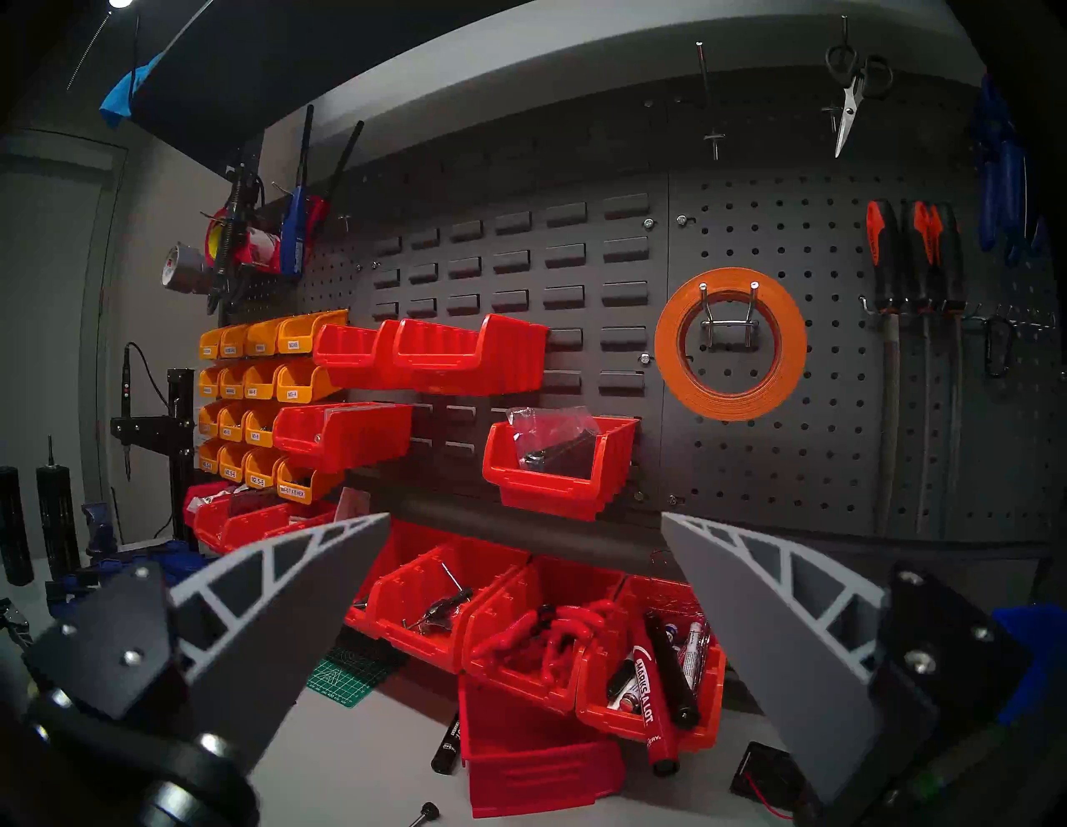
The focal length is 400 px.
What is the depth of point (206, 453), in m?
0.747
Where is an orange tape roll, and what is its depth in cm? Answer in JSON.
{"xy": [727, 282], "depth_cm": 29.6}
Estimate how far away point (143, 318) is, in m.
1.365
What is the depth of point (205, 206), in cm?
112.3
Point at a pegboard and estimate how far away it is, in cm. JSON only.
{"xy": [539, 216], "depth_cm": 49.6}
